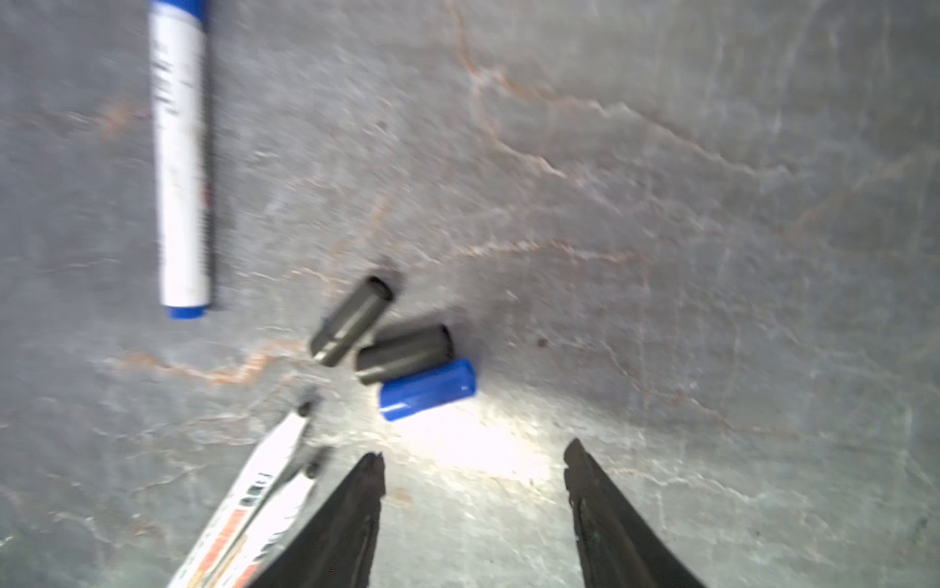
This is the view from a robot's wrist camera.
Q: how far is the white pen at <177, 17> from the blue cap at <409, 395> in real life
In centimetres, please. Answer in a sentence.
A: Taking depth into account, the blue cap at <409, 395> and the white pen at <177, 17> are 15cm apart.
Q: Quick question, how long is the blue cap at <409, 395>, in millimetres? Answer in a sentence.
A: The longest side of the blue cap at <409, 395> is approximately 36mm.
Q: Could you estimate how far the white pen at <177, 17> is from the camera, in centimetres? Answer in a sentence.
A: The camera is separated from the white pen at <177, 17> by 12cm.
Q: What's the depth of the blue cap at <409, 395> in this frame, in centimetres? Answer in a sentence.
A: Seen from the camera, the blue cap at <409, 395> lies at a depth of 12cm.
